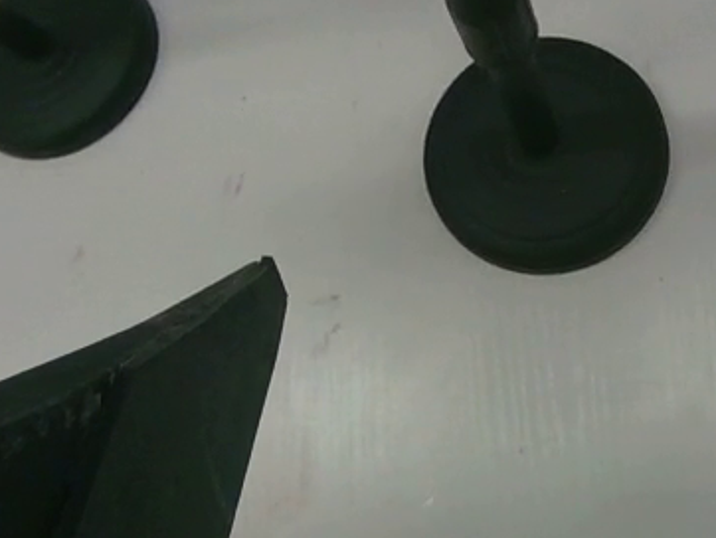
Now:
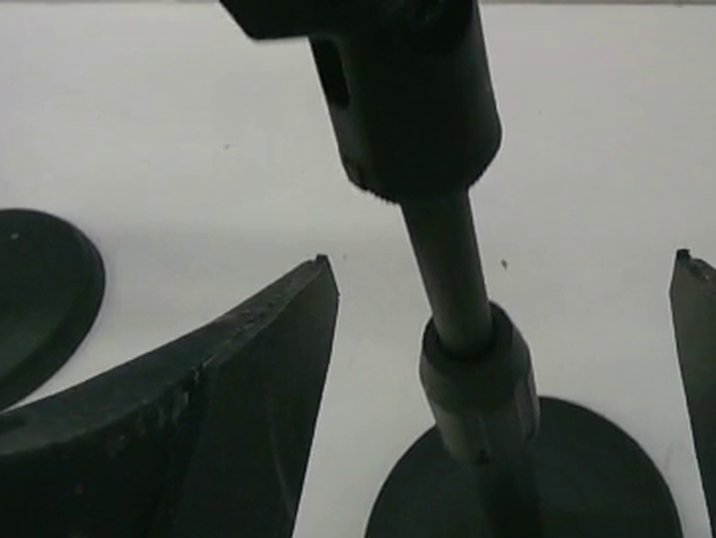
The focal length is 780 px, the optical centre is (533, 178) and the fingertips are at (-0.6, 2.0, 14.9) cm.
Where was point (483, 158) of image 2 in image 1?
out of view
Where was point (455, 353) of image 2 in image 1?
out of view
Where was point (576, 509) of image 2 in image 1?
[581, 112]
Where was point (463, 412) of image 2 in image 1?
[482, 25]
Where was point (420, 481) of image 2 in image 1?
[459, 109]
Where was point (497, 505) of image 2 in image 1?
[518, 111]
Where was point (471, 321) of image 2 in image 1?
out of view
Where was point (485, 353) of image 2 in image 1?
out of view
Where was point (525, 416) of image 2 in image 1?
[527, 21]
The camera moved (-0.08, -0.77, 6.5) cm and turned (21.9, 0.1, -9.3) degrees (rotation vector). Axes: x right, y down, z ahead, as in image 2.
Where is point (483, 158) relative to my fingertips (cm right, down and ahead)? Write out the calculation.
In image 1: out of view, so can't triangulate
Estimated depth ≈ 11.3 cm
Right of the camera = (x − centre x) × depth ÷ focal length = (483 − 533) × 11.3 ÷ 780 = -0.7 cm
Down from the camera = (y − centre y) × depth ÷ focal length = (158 − 178) × 11.3 ÷ 780 = -0.3 cm
Offset = (right, down, depth) − fingertips = (-0.7, -0.3, 11.3) − (-0.6, 2.0, 14.9) = (-0.1, -2.3, -3.6) cm
Is that point where the fingertips would close? no
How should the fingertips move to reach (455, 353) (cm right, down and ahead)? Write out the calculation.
In image 1: out of view, so can't triangulate
Estimated depth ≈ 15.3 cm
Right of the camera = (x − centre x) × depth ÷ focal length = (455 − 533) × 15.3 ÷ 780 = -1.5 cm
Down from the camera = (y − centre y) × depth ÷ focal length = (353 − 178) × 15.3 ÷ 780 = 3.4 cm
Offset = (right, down, depth) − fingertips = (-1.5, 3.4, 15.3) − (-0.6, 2.0, 14.9) = (-0.9, 1.4, 0.4) cm
Is that point where the fingertips would close? maybe
